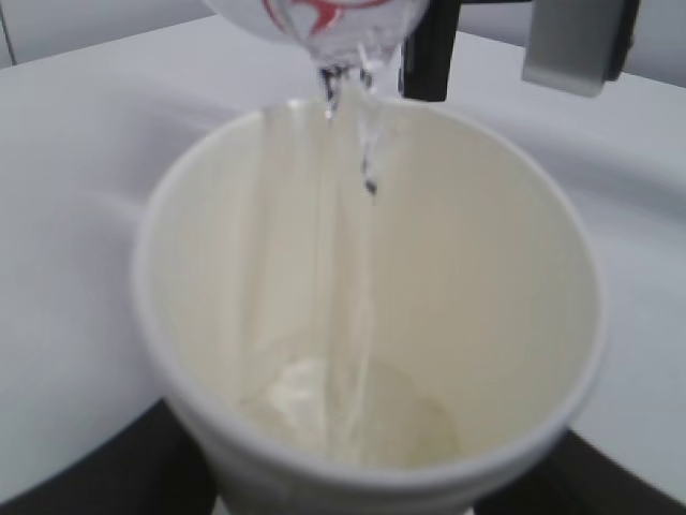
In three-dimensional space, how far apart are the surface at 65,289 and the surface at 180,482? 5.9 in
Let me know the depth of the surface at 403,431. 5.4 in
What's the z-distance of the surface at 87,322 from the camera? 7.6 in
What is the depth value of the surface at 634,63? 21.1 in
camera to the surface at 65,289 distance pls 8.1 in
